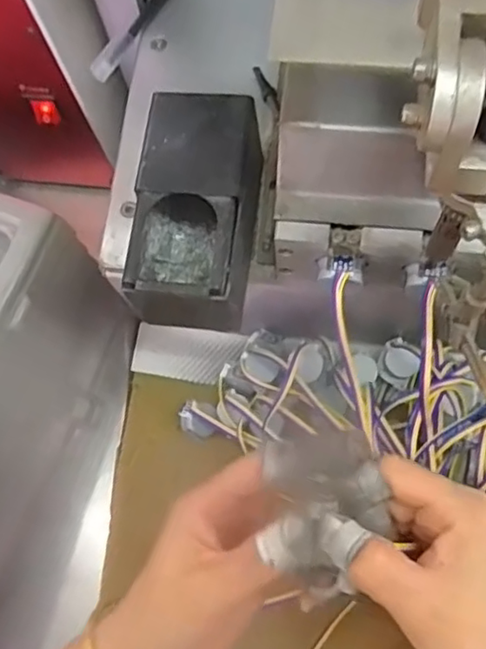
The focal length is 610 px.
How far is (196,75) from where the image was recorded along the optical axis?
44.9 cm

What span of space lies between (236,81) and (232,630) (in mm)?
375

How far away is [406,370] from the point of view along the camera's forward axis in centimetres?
42.8

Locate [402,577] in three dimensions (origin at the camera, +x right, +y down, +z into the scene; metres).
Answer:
(0.060, 0.095, 0.227)

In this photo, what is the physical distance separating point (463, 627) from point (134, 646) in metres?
0.138

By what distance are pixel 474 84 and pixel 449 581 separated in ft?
0.583

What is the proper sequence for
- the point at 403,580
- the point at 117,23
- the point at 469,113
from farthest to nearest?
1. the point at 117,23
2. the point at 403,580
3. the point at 469,113

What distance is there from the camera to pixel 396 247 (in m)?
0.295

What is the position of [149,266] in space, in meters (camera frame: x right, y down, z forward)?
(-0.051, -0.032, 0.336)

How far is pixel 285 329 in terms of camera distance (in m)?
0.450

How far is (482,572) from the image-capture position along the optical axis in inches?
9.48

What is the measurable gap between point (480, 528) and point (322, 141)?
0.614 ft

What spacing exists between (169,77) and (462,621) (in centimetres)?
37.7

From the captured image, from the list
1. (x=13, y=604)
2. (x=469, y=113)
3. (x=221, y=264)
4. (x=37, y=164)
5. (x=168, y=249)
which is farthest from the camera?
(x=37, y=164)

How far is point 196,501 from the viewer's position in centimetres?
27.6

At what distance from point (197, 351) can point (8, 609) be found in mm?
269

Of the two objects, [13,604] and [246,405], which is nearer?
[246,405]

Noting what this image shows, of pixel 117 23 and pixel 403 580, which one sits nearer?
pixel 403 580

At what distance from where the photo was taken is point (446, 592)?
23.2cm

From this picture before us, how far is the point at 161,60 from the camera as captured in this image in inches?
16.99

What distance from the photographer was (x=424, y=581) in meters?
0.230

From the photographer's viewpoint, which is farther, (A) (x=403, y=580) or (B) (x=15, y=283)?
(B) (x=15, y=283)

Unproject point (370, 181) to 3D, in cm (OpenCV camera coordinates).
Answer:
(6.2, -6.9, 29.7)
